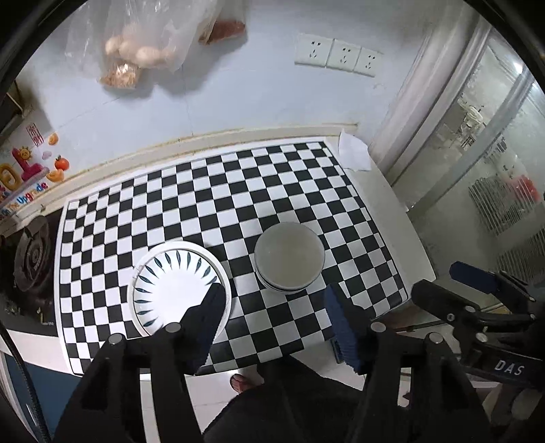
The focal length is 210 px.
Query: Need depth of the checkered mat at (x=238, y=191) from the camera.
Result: about 19.7 inches
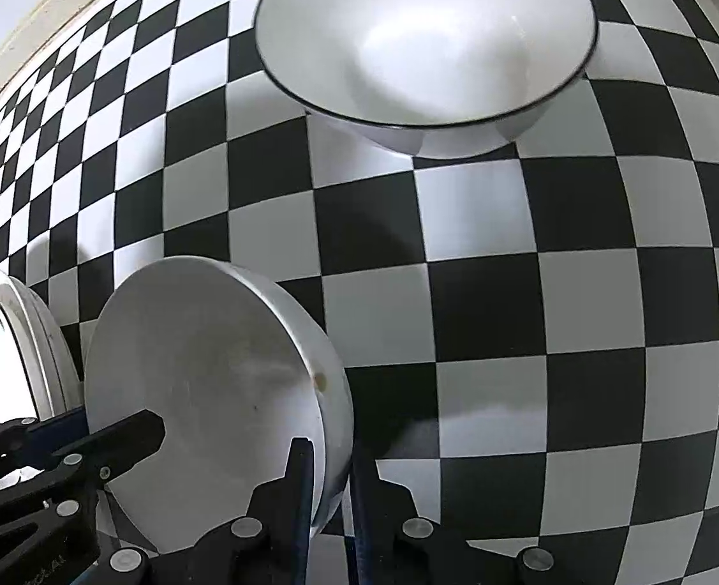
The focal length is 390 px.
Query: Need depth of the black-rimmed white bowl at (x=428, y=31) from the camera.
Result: about 6.3 inches
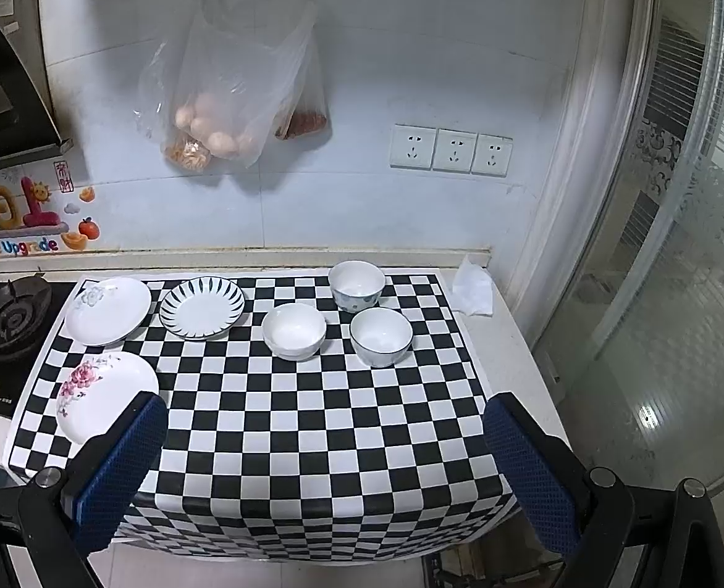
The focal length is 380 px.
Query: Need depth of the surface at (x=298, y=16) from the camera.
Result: about 18.9 inches
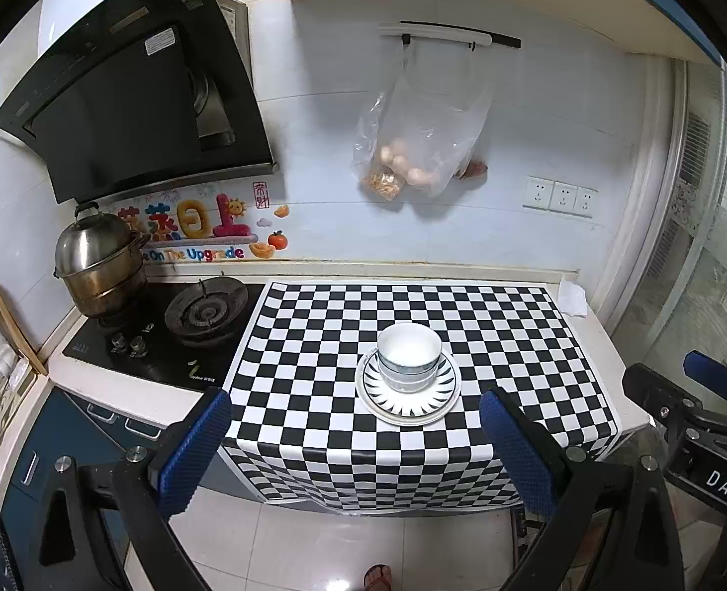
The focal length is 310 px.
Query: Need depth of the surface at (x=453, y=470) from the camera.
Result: about 19.6 inches
